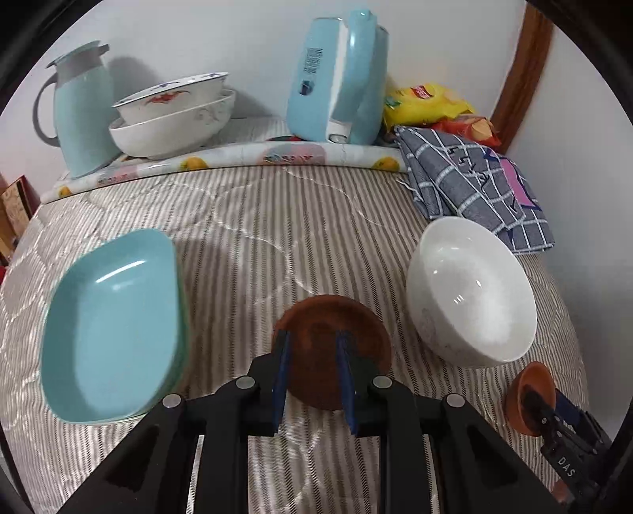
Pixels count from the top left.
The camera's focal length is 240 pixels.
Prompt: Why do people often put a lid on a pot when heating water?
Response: A lid keeps the heat in, so the water boils sooner.

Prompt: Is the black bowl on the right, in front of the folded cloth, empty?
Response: It's empty, but white, not black.

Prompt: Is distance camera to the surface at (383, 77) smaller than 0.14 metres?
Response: no

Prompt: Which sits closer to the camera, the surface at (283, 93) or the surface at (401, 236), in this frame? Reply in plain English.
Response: Between the surface at (283, 93) and the surface at (401, 236), the one more in the foreground is the surface at (401, 236).

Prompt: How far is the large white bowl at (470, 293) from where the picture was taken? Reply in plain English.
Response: The distance between the lens and the large white bowl at (470, 293) is 0.185 metres.

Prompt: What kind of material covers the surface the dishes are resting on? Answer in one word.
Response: Fabric

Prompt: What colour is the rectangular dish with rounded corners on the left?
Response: The rectangular dish is light teal blue.

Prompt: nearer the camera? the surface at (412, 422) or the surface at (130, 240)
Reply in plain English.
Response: For the surface at (412, 422) versus the surface at (130, 240), closer to the camera is the surface at (412, 422).

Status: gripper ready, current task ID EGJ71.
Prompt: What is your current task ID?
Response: My current task ID is EGJ71.

